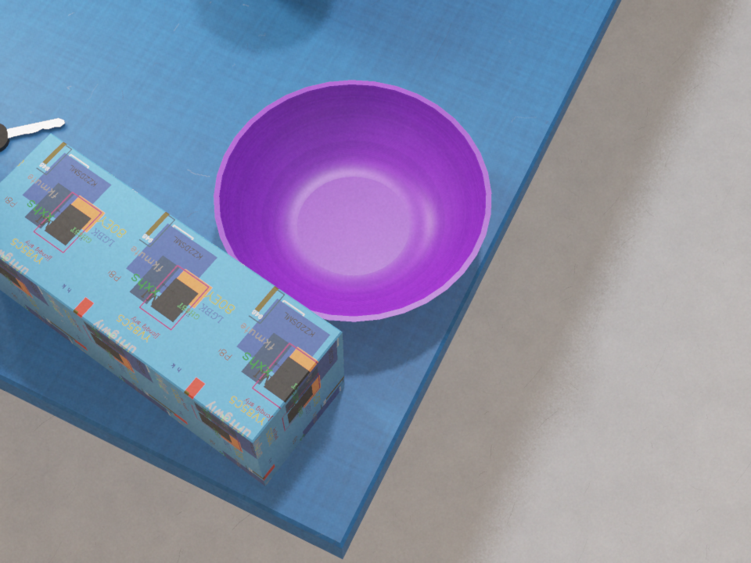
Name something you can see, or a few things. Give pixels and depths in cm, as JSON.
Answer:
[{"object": "bowl", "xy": [353, 199], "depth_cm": 65.9}]

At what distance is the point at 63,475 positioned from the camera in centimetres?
130.8

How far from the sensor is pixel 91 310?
1.797 feet

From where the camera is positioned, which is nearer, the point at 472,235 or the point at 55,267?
the point at 55,267

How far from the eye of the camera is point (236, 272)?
0.557 m

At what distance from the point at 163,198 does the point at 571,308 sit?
0.835 meters

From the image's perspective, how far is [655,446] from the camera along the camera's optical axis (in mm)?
1330

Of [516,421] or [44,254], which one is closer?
[44,254]

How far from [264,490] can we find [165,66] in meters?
0.280

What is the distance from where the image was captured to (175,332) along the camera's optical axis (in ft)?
1.782

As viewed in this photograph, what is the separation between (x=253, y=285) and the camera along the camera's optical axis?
555 millimetres

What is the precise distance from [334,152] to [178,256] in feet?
0.473

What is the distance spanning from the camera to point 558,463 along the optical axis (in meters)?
1.320

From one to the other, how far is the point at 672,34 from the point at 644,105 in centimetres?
13.3

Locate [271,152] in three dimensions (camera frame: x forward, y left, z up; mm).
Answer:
(652, 61, 75)

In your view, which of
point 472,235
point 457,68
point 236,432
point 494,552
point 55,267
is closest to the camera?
point 236,432

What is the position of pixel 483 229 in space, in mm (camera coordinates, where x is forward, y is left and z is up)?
(611, -59, 28)

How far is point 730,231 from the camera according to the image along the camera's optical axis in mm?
1456
